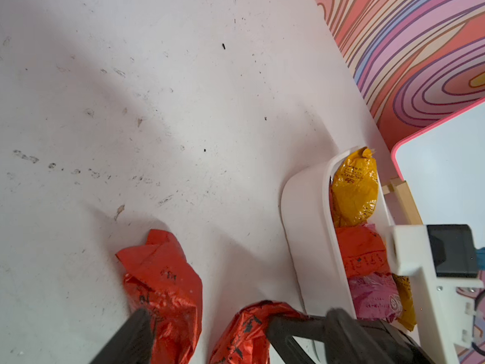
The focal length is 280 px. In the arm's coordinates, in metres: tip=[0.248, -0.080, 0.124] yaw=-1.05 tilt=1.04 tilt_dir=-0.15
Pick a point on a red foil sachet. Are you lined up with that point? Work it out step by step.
Red foil sachet: pixel (162, 284)
Spot straight below the gripper: (100, 293)
Gap right in the image ≈ 0.017 m
Gap up in the image ≈ 0.006 m
Image right, in the arm's axes = (cos(yaw), sin(yaw)) = (cos(-1.05), sin(-1.05)) = (0.498, -0.867)
Image up, in the arm's axes = (-sin(yaw), cos(yaw)) = (0.867, 0.498)
Move = gap right × image right + gap up × image up = 0.017 × (0.498, -0.867) + 0.006 × (0.867, 0.498) = (0.014, -0.012) m
New position = tip + move = (0.248, -0.080) + (0.014, -0.012) = (0.262, -0.092) m
Distance to move = √(0.014² + (-0.012)²) = 0.018 m
Lined up (within 0.02 m)? 0.018 < 0.02, so yes
